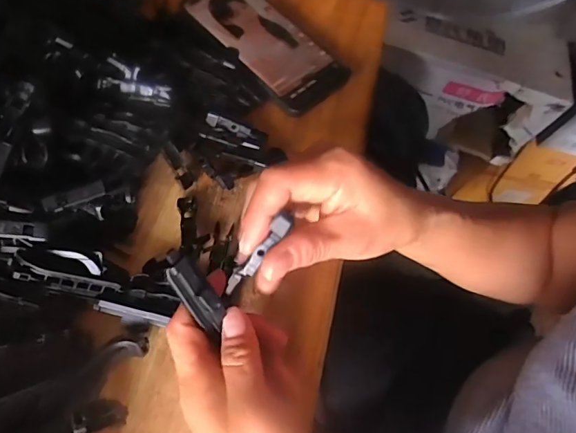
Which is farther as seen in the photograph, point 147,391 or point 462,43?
point 462,43

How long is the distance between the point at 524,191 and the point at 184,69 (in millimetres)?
996

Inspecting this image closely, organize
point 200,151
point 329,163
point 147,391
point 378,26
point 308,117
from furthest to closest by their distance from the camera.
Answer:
point 378,26 → point 308,117 → point 200,151 → point 147,391 → point 329,163

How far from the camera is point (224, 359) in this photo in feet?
0.78

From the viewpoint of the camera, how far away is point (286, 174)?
0.774 feet

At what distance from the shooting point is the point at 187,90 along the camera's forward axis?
0.36 meters

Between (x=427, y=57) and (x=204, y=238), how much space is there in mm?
613

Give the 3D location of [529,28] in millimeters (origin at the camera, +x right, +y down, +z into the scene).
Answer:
(399, -323, 851)

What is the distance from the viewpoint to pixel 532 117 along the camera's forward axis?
2.834 feet

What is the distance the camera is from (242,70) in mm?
395

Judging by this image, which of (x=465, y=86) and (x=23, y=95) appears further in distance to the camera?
(x=465, y=86)

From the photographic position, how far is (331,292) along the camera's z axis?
0.34 meters

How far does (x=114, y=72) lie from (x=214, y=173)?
106mm

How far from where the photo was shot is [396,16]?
82.3 cm

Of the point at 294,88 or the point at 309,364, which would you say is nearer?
the point at 309,364

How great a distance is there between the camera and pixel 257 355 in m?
0.24

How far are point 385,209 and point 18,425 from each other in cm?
23.6

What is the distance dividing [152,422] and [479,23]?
0.81 m

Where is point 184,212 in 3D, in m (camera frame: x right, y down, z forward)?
(-0.080, -0.004, 0.338)

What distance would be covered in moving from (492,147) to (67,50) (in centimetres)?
84.7

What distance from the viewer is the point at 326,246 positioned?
0.25m

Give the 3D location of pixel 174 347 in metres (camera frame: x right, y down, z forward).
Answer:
(-0.062, 0.069, 0.240)

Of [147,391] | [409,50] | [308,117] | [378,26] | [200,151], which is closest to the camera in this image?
[147,391]
